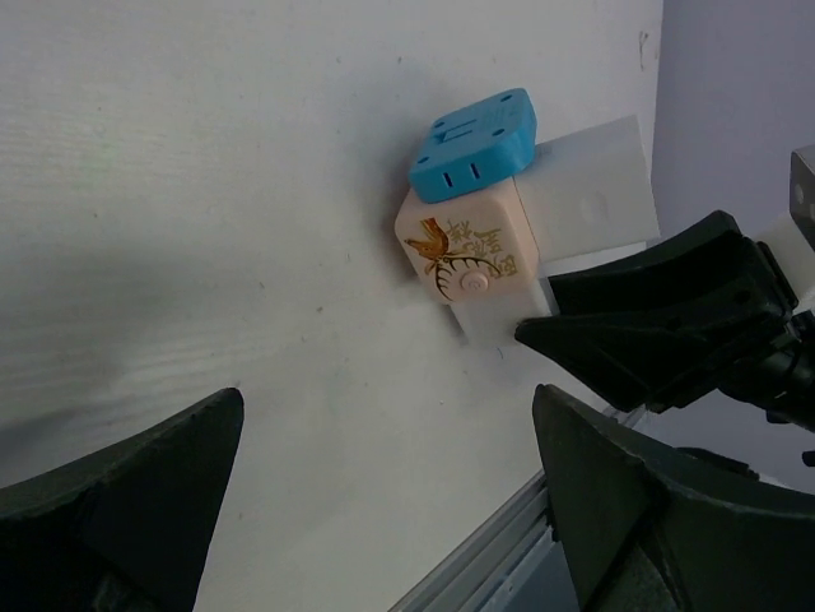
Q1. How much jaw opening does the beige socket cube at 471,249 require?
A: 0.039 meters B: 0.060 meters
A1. B

